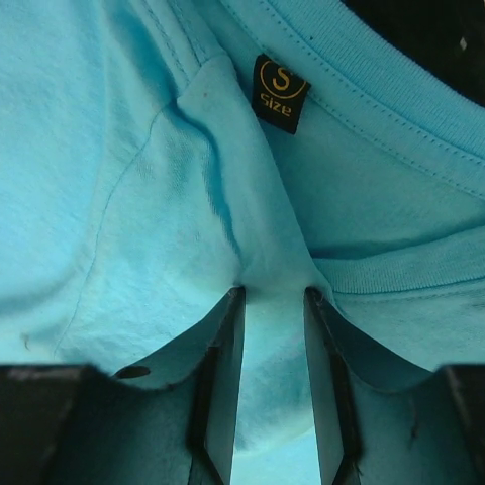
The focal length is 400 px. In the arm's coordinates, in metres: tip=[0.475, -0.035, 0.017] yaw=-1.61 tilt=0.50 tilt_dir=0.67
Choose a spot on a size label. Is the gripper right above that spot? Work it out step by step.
Size label: pixel (281, 94)
Going straight down, the gripper lands at: (274, 295)
Offset right in the image ≈ 0.003 m
Offset up in the image ≈ 0.072 m
Image right, in the arm's axes = (cos(yaw), sin(yaw)) = (cos(-1.61), sin(-1.61)) = (-0.039, -0.999)
Image up, in the arm's axes = (-sin(yaw), cos(yaw)) = (0.999, -0.039)
Move = offset right × image right + offset up × image up = 0.003 × (-0.039, -0.999) + 0.072 × (0.999, -0.039) = (0.072, -0.006) m
New position = tip + move = (0.475, -0.035) + (0.072, -0.006) = (0.547, -0.041) m
Distance to move = √(0.072² + (-0.006)²) = 0.072 m
Lined up (within 0.02 m)? 0.072 ≥ 0.02, so no
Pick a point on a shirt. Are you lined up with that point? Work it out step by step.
Shirt: pixel (103, 152)
Going straight down, the gripper lands at: (274, 295)
Offset right in the image ≈ -0.069 m
Offset up in the image ≈ 0.049 m
Image right, in the arm's axes = (cos(yaw), sin(yaw)) = (cos(-1.61), sin(-1.61)) = (-0.039, -0.999)
Image up, in the arm's axes = (-sin(yaw), cos(yaw)) = (0.999, -0.039)
Move = offset right × image right + offset up × image up = -0.069 × (-0.039, -0.999) + 0.049 × (0.999, -0.039) = (0.052, 0.067) m
New position = tip + move = (0.475, -0.035) + (0.052, 0.067) = (0.527, 0.032) m
Distance to move = √(0.052² + 0.067²) = 0.085 m
Lined up (within 0.02 m)? 0.085 ≥ 0.02, so no
